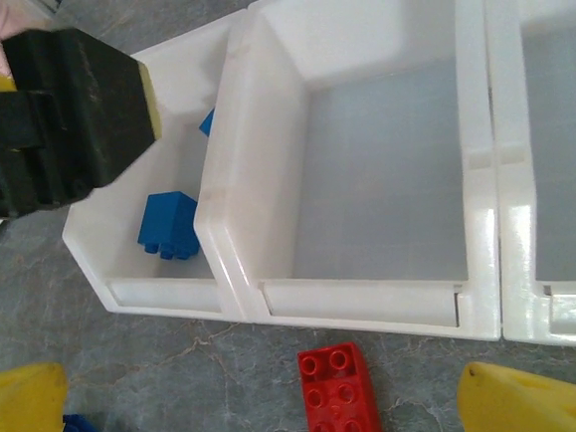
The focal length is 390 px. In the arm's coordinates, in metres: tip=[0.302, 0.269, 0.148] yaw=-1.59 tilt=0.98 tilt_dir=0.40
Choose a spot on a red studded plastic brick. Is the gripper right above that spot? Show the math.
Red studded plastic brick: at (344, 423)
Going straight down, the gripper lands at: (395, 393)
Error right in the picture ≈ -0.020 m
Error up in the picture ≈ -0.012 m
Picture right, in the arm's axes = (cos(yaw), sin(yaw)) = (cos(-1.59), sin(-1.59)) = (-0.019, -1.000)
Picture up, in the arm's axes = (-sin(yaw), cos(yaw)) = (1.000, -0.019)
Move = error right × picture right + error up × picture up = -0.020 × (-0.019, -1.000) + (-0.012) × (1.000, -0.019) = (-0.012, 0.020) m
New position = tip + move = (0.302, 0.269) + (-0.012, 0.020) = (0.290, 0.289) m
Distance to move = √((-0.012)² + 0.020²) = 0.023 m
Lined up (within 0.02 m)? 0.023 ≥ 0.02, so no
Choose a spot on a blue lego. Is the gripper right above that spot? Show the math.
Blue lego: at (168, 233)
Going straight down, the gripper lands at: (395, 393)
Error right in the picture ≈ -0.130 m
Error up in the picture ≈ 0.104 m
Picture right, in the arm's axes = (cos(yaw), sin(yaw)) = (cos(-1.59), sin(-1.59)) = (-0.019, -1.000)
Picture up, in the arm's axes = (-sin(yaw), cos(yaw)) = (1.000, -0.019)
Move = error right × picture right + error up × picture up = -0.130 × (-0.019, -1.000) + 0.104 × (1.000, -0.019) = (0.106, 0.128) m
New position = tip + move = (0.302, 0.269) + (0.106, 0.128) = (0.408, 0.397) m
Distance to move = √(0.106² + 0.128²) = 0.166 m
Lined up (within 0.02 m)? 0.166 ≥ 0.02, so no
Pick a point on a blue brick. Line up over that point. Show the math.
Blue brick: at (77, 430)
Going straight down, the gripper lands at: (395, 393)
Error right in the picture ≈ -0.226 m
Error up in the picture ≈ -0.022 m
Picture right, in the arm's axes = (cos(yaw), sin(yaw)) = (cos(-1.59), sin(-1.59)) = (-0.019, -1.000)
Picture up, in the arm's axes = (-sin(yaw), cos(yaw)) = (1.000, -0.019)
Move = error right × picture right + error up × picture up = -0.226 × (-0.019, -1.000) + (-0.022) × (1.000, -0.019) = (-0.018, 0.226) m
New position = tip + move = (0.302, 0.269) + (-0.018, 0.226) = (0.284, 0.495) m
Distance to move = √((-0.018)² + 0.226²) = 0.227 m
Lined up to begin with (within 0.02 m)? 0.227 ≥ 0.02, so no
